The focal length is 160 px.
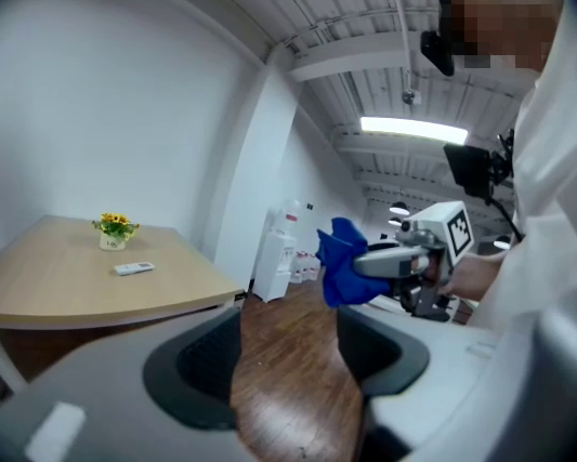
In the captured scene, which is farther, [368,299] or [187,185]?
[187,185]

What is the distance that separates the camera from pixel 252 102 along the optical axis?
1252 millimetres

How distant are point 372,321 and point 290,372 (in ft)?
5.251

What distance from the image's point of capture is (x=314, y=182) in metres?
2.618

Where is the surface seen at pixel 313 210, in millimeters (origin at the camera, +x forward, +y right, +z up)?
(2796, 433, 356)

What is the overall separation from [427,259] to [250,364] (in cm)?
153.3

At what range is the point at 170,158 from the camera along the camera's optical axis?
3.293 ft

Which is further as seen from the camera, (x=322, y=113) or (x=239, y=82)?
(x=322, y=113)

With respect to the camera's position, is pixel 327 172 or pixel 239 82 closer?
pixel 239 82

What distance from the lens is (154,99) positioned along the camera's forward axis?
2.465ft

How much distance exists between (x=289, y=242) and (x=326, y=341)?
1.255 meters

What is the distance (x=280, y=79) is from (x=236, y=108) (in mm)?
596

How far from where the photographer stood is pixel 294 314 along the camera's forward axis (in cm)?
202.6

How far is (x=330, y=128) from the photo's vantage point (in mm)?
2639

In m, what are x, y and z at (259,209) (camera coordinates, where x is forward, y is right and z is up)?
(1.582, -0.288, 0.215)

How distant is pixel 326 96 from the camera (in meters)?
2.039

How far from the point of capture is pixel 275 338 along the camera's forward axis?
4.982 feet

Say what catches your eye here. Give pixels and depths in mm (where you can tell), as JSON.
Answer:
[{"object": "white water dispenser", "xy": [278, 251]}, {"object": "white remote control", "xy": [134, 269], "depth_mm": 456}, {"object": "blue cloth", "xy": [343, 262], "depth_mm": 176}]
